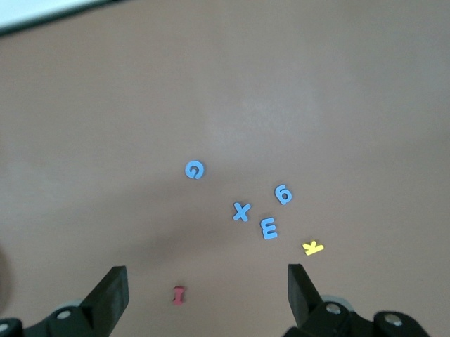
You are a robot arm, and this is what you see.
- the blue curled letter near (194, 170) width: 0.034 meters
